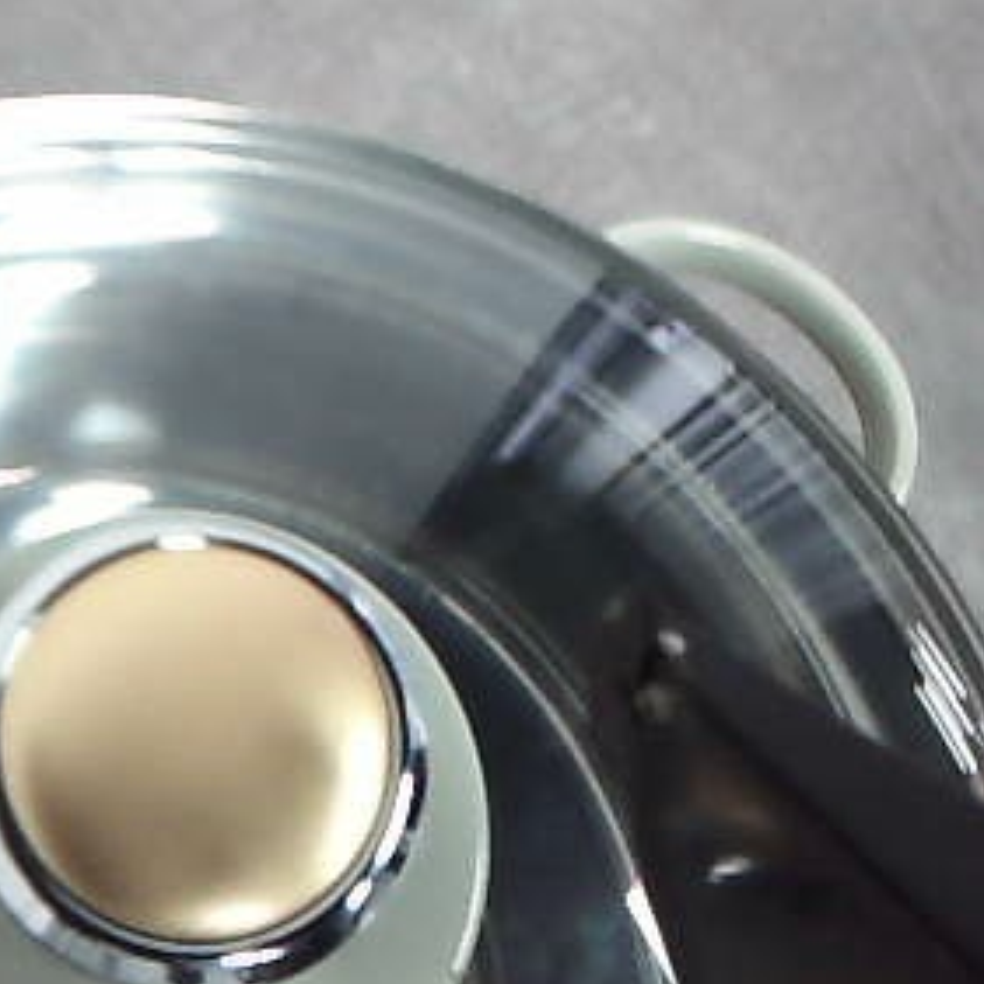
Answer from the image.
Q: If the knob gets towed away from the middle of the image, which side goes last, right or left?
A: right
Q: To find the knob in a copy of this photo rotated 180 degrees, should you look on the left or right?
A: right
